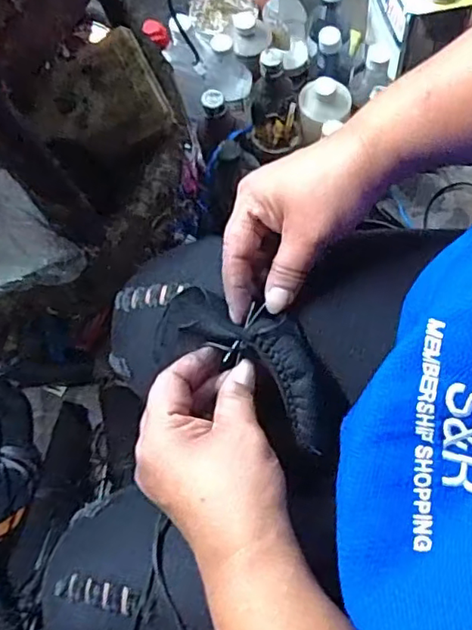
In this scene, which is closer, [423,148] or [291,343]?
[423,148]

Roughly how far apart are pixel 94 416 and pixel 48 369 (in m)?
0.083

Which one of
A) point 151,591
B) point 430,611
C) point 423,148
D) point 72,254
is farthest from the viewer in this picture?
point 72,254

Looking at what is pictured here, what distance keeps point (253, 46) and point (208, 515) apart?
2.358ft

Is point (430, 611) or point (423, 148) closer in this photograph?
point (430, 611)

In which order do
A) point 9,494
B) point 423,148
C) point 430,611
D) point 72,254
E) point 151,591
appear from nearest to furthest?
point 430,611 < point 423,148 < point 151,591 < point 72,254 < point 9,494

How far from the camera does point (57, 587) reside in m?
0.368

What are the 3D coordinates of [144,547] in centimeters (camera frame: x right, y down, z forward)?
(-4.7, 13.2, 35.8)

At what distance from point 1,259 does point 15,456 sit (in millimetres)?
358

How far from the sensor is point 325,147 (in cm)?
32.5

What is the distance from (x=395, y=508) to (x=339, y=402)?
0.162m

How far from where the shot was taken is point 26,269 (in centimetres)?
51.0

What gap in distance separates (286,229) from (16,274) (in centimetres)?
27.3

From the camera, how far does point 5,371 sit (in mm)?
790

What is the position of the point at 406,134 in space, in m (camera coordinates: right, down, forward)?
(0.098, -0.103, 0.306)

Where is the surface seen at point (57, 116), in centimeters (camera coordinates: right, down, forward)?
(-16.7, -19.7, 59.3)

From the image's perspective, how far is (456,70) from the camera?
0.951 feet

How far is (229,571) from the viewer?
283 mm

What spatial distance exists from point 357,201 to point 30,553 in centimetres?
58.7

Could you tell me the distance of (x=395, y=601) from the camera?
0.200 m

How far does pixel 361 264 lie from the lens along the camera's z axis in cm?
37.7

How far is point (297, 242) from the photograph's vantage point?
0.336m
